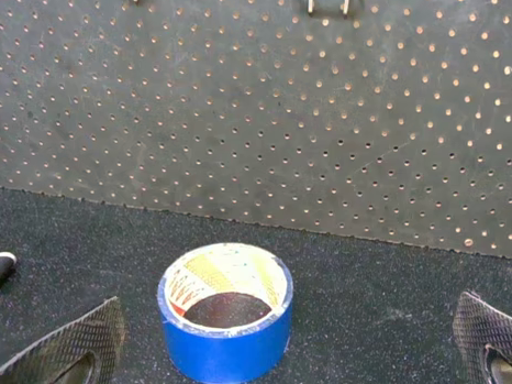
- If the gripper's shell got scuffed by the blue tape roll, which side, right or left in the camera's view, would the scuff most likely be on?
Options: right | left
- left
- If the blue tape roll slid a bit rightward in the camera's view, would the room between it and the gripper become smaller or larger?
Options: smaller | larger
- smaller
